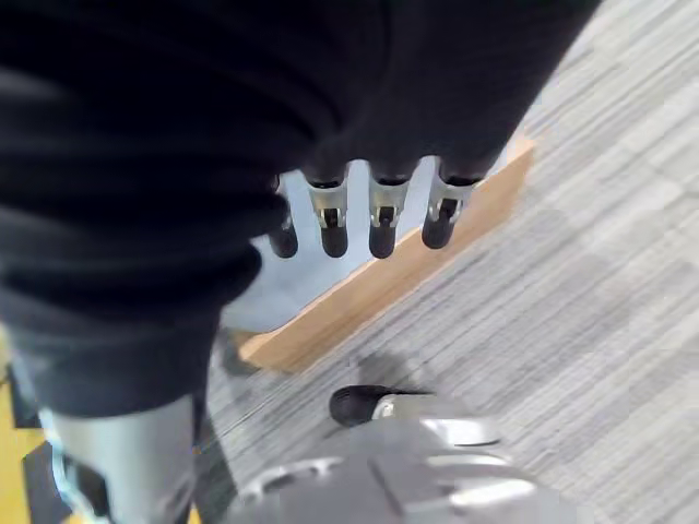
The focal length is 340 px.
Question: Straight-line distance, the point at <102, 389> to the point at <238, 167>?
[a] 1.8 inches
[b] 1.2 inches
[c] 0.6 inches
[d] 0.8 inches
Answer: a

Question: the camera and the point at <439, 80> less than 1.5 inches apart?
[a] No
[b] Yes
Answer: a

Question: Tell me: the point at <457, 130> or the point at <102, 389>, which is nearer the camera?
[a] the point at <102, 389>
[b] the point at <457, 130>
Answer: a

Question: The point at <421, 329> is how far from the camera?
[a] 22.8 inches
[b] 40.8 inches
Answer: a

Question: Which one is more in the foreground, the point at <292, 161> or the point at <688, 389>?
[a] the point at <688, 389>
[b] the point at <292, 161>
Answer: b

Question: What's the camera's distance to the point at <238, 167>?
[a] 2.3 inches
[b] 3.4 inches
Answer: a

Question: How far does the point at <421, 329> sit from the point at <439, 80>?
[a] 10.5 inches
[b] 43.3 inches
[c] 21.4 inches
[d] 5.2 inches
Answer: c

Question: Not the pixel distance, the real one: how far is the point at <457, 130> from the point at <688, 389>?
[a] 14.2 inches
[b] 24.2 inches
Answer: b

